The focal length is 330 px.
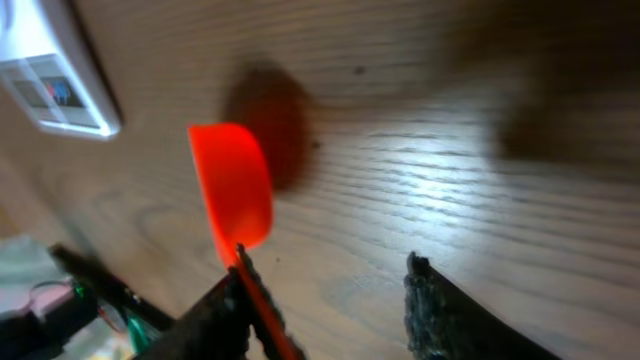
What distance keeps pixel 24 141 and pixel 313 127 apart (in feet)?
1.567

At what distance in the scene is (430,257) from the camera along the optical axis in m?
0.144

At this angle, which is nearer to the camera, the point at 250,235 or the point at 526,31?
the point at 526,31

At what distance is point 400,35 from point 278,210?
116 mm

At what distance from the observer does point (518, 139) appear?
10.3 cm

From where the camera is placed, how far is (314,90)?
0.138m

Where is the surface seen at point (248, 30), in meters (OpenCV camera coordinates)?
(-0.030, -0.065, 0.142)

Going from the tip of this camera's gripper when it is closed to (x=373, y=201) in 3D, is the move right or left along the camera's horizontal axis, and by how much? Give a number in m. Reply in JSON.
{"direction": "right", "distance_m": 0.026}

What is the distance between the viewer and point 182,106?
0.640 ft

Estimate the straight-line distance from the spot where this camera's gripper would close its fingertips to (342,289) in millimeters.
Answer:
102

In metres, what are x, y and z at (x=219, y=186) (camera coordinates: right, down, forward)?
(-0.039, 0.003, 0.129)

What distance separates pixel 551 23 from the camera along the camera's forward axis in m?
0.086

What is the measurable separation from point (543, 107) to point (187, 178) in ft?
0.693

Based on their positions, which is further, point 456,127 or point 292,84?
point 292,84

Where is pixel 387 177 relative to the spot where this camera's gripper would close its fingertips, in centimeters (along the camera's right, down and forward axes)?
(3.0, -3.5, 4.3)

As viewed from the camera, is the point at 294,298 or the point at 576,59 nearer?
the point at 576,59

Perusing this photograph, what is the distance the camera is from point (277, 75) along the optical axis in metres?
0.145

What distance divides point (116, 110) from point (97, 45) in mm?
47

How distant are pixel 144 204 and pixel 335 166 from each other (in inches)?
8.89

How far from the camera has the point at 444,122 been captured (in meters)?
0.113

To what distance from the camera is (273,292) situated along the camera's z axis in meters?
0.239

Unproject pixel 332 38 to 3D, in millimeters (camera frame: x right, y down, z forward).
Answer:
(6, -53, 122)

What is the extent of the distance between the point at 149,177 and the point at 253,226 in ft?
0.553

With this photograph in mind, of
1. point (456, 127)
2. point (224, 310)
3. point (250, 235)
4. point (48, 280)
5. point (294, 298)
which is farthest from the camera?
point (48, 280)

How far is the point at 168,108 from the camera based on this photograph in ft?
0.671

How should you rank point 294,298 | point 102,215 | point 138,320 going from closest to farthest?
point 294,298
point 102,215
point 138,320

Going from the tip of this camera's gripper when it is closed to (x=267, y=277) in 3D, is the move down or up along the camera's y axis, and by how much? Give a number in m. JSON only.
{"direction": "down", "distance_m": 0.037}
